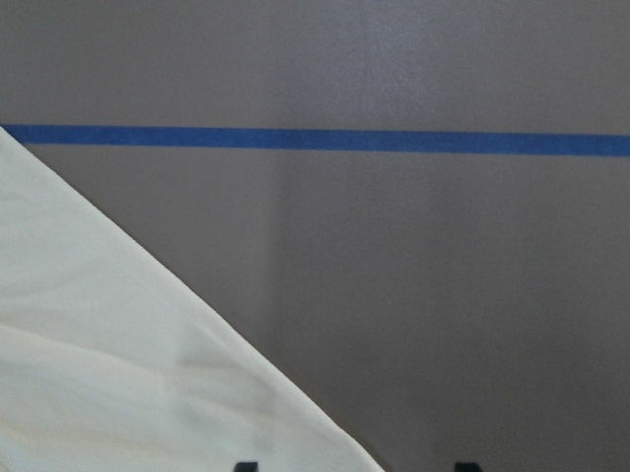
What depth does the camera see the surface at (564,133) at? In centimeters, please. I'd say 20.1 cm.
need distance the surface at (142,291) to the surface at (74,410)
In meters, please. They're about 0.056 m apart.
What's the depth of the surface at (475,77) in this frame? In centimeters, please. 21.1 cm or so.
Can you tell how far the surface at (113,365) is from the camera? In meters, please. It's 0.195 m away.
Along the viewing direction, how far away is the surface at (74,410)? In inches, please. It's roughly 7.6 in from the lens.
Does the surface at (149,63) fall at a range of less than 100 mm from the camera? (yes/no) No.
